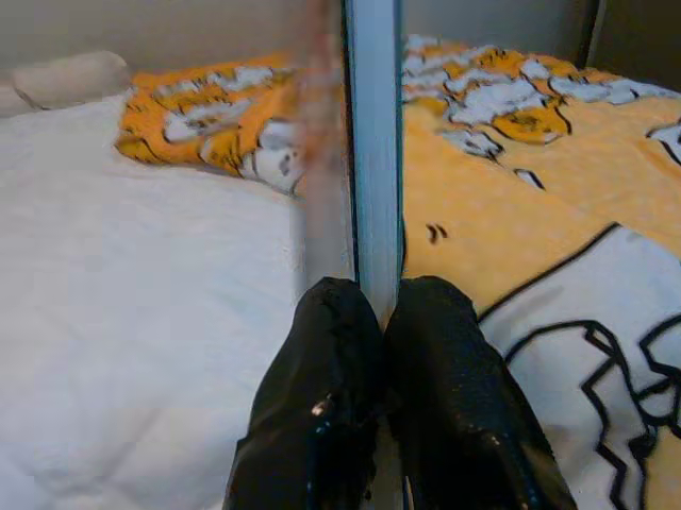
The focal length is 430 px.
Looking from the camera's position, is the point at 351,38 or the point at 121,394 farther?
the point at 121,394

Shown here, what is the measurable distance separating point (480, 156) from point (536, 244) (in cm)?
23.7

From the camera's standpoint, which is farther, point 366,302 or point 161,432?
point 161,432

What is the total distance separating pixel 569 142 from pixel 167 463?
561 mm

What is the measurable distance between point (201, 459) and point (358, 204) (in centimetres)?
27.8

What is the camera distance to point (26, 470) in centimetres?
30.0

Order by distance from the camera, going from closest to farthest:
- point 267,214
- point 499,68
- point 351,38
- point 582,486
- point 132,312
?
point 351,38 < point 582,486 < point 132,312 < point 267,214 < point 499,68

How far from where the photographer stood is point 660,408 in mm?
240

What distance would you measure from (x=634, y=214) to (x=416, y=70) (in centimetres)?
63.9

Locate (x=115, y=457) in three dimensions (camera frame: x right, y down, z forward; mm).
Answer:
(-156, 142, 301)

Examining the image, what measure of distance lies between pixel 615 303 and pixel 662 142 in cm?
35.4

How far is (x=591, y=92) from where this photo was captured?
0.682m

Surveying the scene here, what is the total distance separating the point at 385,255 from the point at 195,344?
1.034 ft

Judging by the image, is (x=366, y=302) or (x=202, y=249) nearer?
(x=366, y=302)

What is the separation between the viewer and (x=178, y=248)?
48.3 centimetres

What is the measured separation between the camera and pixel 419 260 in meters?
0.336

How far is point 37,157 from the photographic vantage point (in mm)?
797

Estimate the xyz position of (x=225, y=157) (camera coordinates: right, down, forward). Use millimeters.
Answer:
(-162, -136, 614)

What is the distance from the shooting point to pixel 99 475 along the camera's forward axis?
29.6cm

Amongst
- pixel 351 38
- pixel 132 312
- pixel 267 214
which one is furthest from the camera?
pixel 267 214

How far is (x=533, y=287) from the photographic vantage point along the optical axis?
0.992 feet

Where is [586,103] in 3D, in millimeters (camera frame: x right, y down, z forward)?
(370, -225, 644)

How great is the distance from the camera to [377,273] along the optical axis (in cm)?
8.6
